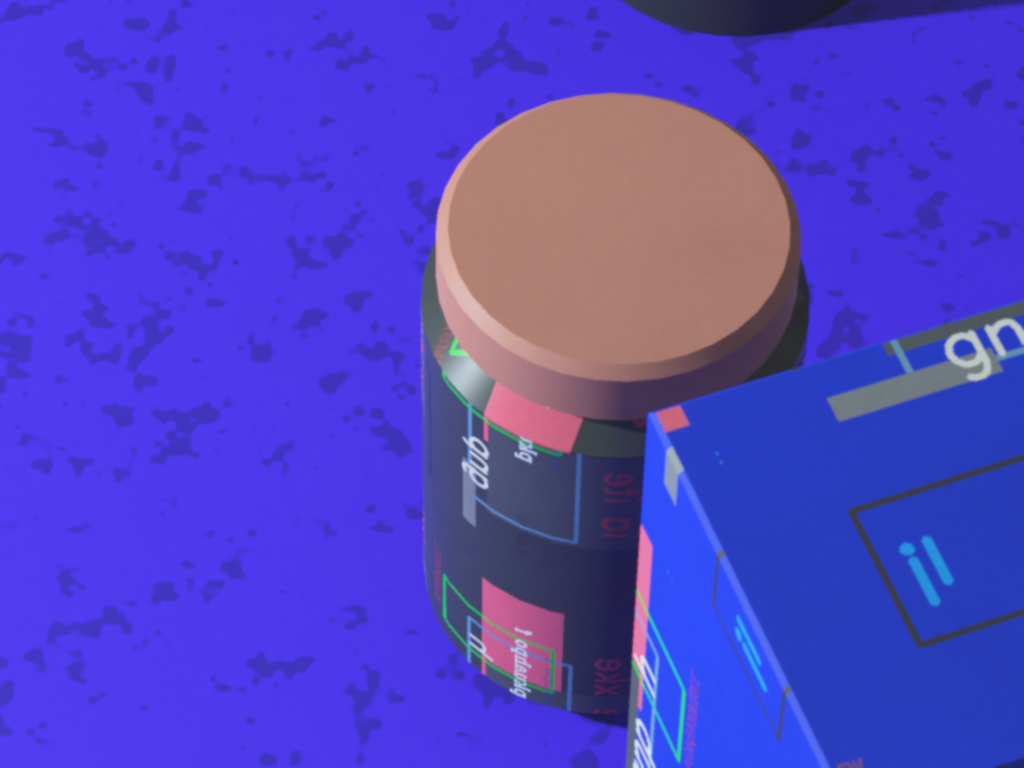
Checking: how far is the jar located at (x=568, y=359) from my camera right now (mm)? Return JSON.
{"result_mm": 689}
Camera-to-point at (x=481, y=168) range (mm)? Return JSON.
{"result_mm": 713}
Checking: how far is the point at (x=615, y=706) from my camera right now (mm)? Return JSON.
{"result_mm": 766}
What is the true 3D distance from the jar located at (x=568, y=359) to the point at (x=691, y=739) (mm)? Return JSON.
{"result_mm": 107}
Measure the straight-line distance from the point at (x=861, y=481) to the point at (x=615, y=706). In mm, please. Return JSON.
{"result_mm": 211}
Roughly how far is the point at (x=570, y=208) from the point at (x=569, y=250) in the actual scene (mm)? Return JSON.
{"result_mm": 9}
